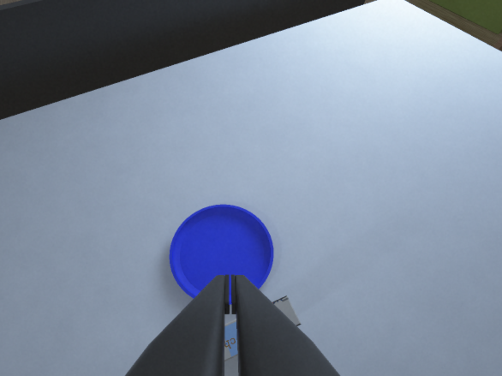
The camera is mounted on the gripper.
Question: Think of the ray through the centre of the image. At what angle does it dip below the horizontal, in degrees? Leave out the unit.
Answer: 57

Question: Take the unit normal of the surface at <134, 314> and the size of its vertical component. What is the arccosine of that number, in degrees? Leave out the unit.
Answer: 0

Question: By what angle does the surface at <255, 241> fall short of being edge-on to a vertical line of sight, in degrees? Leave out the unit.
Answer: 90

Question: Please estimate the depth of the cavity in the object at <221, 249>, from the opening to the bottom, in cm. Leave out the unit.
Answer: 0.8

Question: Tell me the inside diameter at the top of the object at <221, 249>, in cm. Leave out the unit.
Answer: 12.3

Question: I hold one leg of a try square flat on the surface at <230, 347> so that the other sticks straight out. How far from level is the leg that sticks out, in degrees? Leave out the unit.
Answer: 90

